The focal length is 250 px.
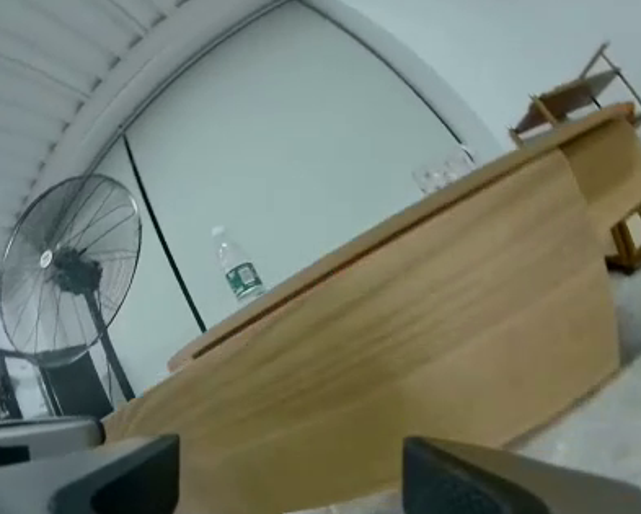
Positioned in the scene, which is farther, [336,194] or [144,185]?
[144,185]

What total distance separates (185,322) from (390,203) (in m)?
1.366

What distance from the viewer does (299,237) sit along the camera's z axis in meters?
1.319

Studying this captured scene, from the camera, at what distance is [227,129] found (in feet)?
4.948

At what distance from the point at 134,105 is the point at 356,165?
1945 mm

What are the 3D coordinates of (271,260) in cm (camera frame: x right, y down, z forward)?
(-26.1, 1.3, 132.6)

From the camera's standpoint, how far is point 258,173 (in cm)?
141.6

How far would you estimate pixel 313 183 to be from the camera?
1.349 metres

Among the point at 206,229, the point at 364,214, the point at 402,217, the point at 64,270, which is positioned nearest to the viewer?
the point at 402,217

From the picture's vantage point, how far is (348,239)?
127.4 cm

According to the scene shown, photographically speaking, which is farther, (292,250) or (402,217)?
(292,250)

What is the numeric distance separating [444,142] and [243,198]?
3.696 ft

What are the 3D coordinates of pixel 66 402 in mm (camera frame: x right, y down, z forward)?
(-1613, 834, 889)

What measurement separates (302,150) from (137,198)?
125.3 cm

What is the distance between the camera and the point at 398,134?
4.322 feet

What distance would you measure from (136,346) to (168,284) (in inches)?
22.99

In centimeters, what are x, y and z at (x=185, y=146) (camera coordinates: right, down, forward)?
(-89.4, -81.0, 155.6)

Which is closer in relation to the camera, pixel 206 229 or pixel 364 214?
pixel 364 214

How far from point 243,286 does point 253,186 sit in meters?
1.067

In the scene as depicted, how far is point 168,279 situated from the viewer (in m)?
1.424

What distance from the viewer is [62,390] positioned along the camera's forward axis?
913mm

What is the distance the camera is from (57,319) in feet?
2.008

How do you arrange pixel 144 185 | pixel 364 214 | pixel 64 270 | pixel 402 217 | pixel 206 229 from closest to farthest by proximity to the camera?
pixel 402 217 < pixel 64 270 < pixel 364 214 < pixel 206 229 < pixel 144 185
